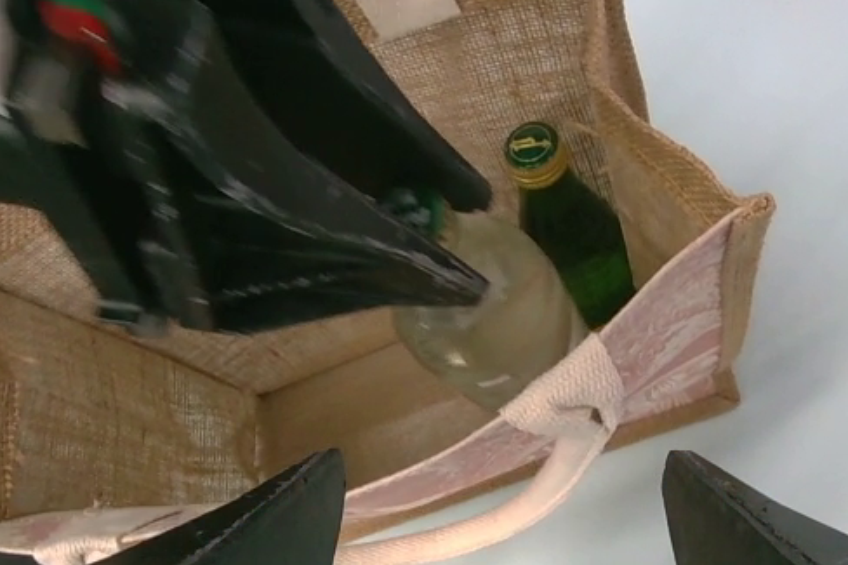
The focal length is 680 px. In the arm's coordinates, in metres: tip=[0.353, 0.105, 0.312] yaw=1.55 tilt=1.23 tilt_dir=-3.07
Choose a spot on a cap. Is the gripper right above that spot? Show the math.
Cap: at (537, 155)
Going straight down, the gripper lands at: (626, 563)
Gap right in the image ≈ -0.012 m
Gap up in the image ≈ 0.161 m
Image right, in the arm's axes = (cos(yaw), sin(yaw)) = (cos(1.55), sin(1.55)) = (0.021, 1.000)
Image up, in the arm's axes = (-sin(yaw), cos(yaw)) = (-1.000, 0.021)
Move = gap right * image right + gap up * image up = -0.012 * (0.021, 1.000) + 0.161 * (-1.000, 0.021) = (-0.161, -0.009) m
Goal = tip + move = (0.353, 0.105) + (-0.161, -0.009) = (0.192, 0.096) m
Distance to move = sqrt((-0.161)^2 + (-0.009)^2) = 0.161 m
Lined up (within 0.02 m)? 0.161 >= 0.02, so no
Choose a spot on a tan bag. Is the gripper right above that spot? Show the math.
Tan bag: at (80, 425)
Going straight down, the gripper lands at: (626, 563)
Gap right in the image ≈ -0.233 m
Gap up in the image ≈ 0.053 m
Image right, in the arm's axes = (cos(yaw), sin(yaw)) = (cos(1.55), sin(1.55)) = (0.021, 1.000)
Image up, in the arm's axes = (-sin(yaw), cos(yaw)) = (-1.000, 0.021)
Move = gap right * image right + gap up * image up = -0.233 * (0.021, 1.000) + 0.053 * (-1.000, 0.021) = (-0.058, -0.232) m
Goal = tip + move = (0.353, 0.105) + (-0.058, -0.232) = (0.295, -0.127) m
Distance to move = sqrt((-0.058)^2 + (-0.232)^2) = 0.239 m
Lined up (within 0.02 m)? 0.239 >= 0.02, so no
